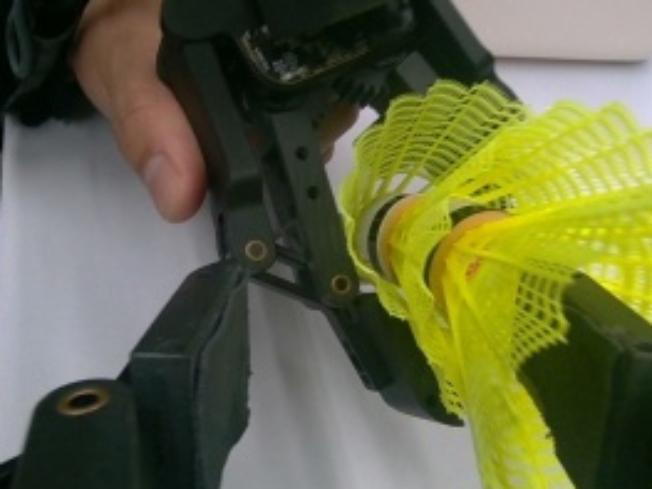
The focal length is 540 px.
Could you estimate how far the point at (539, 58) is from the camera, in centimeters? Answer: 34.1 cm.
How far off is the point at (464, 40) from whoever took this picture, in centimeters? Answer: 15.5 cm.
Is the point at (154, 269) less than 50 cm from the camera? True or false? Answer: True.
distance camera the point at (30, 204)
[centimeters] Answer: 21.5 cm.
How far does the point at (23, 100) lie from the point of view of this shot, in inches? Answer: 8.7 in.
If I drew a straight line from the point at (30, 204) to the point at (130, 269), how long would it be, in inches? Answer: 1.9 in.
